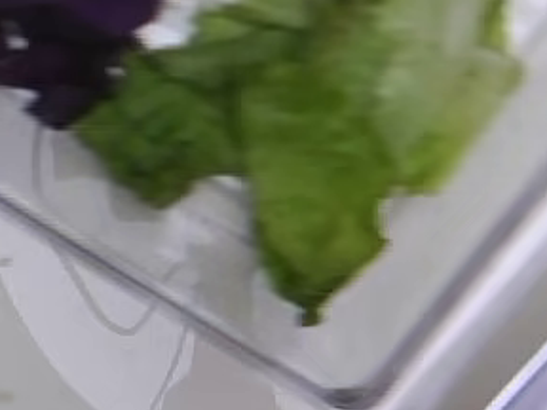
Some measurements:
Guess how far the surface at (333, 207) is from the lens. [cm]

That's 18.5 cm.

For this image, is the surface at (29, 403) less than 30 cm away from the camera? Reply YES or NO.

YES.

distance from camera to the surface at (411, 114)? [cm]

Close to 18.6 cm.

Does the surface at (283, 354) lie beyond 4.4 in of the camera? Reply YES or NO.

YES.

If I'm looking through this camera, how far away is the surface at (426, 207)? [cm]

Estimated at 20.1 cm.

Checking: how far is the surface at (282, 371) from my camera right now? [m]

About 0.189 m.

